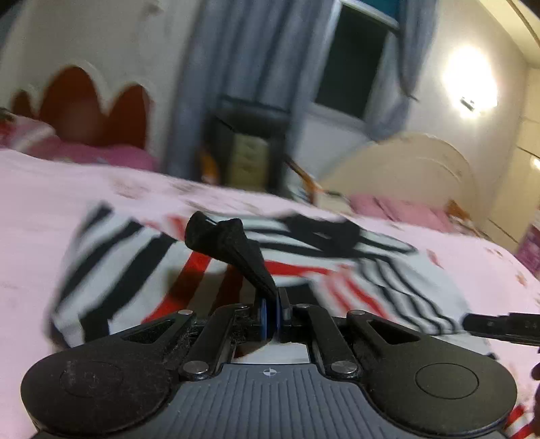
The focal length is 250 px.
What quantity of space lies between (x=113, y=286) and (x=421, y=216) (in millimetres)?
1997

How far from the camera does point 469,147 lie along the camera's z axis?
1.682 meters

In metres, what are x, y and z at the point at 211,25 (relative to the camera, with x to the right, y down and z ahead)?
(-0.330, -1.166, 1.019)

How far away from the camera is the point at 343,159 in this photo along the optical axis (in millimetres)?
1646

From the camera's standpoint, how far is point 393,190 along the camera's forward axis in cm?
177.8

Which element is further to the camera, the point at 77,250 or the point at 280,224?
the point at 280,224

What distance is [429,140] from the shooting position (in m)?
1.590

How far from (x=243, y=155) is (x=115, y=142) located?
33.46 inches

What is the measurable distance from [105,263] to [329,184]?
1666 mm

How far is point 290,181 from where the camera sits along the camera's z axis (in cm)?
159.7

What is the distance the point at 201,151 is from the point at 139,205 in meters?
0.896

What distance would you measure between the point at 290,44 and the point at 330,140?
723 mm

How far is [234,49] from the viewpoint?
111.6 centimetres

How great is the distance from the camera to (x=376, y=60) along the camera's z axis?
1.386m

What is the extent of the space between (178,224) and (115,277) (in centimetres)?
11.0

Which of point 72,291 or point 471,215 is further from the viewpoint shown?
point 471,215

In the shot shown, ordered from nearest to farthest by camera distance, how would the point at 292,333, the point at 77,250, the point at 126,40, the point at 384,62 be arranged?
the point at 292,333, the point at 77,250, the point at 126,40, the point at 384,62

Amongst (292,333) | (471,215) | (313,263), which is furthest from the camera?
(471,215)

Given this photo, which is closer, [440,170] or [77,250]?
[77,250]

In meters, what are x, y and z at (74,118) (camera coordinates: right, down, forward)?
(-1.275, -0.750, 1.133)

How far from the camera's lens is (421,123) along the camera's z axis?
1.539m

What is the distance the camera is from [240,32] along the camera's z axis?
106.5 centimetres

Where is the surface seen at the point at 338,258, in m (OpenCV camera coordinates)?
(0.089, 0.031, 0.326)
